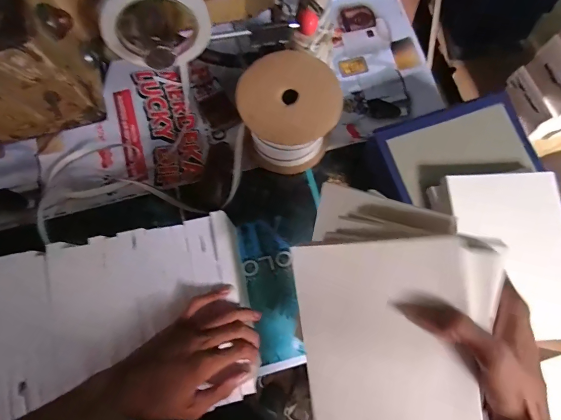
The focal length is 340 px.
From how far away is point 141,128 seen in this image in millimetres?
583

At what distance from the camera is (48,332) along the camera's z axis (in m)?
0.376

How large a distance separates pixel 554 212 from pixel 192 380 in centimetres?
47.9

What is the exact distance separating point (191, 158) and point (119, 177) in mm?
123

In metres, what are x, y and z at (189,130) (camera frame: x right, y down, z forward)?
(-0.155, -0.136, 0.580)

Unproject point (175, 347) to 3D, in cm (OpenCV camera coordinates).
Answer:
(-10.5, 13.8, 33.8)

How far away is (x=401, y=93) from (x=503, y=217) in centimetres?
27.7

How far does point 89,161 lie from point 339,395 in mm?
513

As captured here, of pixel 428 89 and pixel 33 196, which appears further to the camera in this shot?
pixel 428 89

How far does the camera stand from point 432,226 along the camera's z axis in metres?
0.320

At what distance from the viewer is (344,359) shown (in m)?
0.326

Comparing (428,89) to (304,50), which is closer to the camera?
(304,50)

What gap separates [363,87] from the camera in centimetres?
60.6

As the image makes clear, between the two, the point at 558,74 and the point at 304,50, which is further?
the point at 558,74

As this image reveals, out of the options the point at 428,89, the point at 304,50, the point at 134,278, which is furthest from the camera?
the point at 428,89

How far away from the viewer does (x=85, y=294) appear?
0.387 meters

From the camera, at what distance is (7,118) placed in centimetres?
34.0

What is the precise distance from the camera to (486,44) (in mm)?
1398

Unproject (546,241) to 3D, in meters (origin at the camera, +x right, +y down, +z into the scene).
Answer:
(0.346, 0.040, 0.440)

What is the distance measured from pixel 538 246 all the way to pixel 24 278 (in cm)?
63.5

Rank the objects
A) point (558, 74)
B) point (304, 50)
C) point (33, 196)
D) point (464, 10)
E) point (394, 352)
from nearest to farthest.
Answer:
point (394, 352) → point (304, 50) → point (33, 196) → point (558, 74) → point (464, 10)

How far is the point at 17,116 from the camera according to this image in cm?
34.0

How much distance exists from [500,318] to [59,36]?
45.8 cm
